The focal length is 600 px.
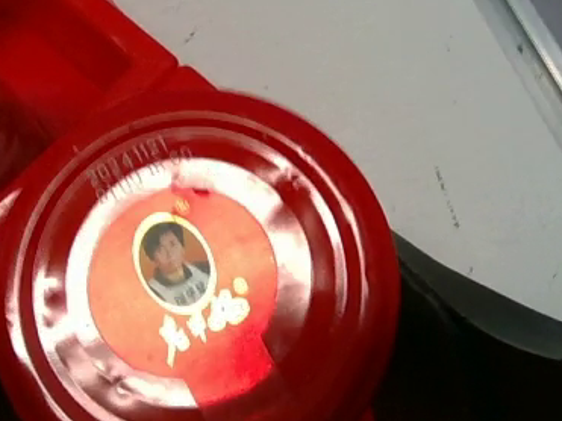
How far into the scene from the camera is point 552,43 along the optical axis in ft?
0.919

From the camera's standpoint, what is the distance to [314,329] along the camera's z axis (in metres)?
0.087

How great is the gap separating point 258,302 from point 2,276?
3.8 centimetres

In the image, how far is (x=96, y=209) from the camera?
0.087m

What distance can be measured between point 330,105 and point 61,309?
0.591 ft

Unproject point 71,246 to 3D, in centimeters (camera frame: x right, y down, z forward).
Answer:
(-3.1, 0.5, 8.6)

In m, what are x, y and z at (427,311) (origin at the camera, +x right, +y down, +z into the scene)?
(0.023, 0.016, 0.096)

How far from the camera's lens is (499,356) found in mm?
73

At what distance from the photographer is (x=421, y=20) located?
0.258m

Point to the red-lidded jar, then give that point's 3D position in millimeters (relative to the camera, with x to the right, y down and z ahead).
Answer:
(196, 296), at (-12, 12, 86)

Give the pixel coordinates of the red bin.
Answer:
(58,2)

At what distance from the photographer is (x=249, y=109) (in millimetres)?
94

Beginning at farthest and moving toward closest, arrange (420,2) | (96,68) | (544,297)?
(420,2) → (544,297) → (96,68)

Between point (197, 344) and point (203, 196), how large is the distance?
21 millimetres

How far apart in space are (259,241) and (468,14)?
0.695 feet

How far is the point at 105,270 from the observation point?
8.6 cm

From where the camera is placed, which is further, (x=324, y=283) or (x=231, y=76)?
(x=231, y=76)

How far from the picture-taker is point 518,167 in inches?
9.76

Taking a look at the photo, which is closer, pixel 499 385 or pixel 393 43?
pixel 499 385
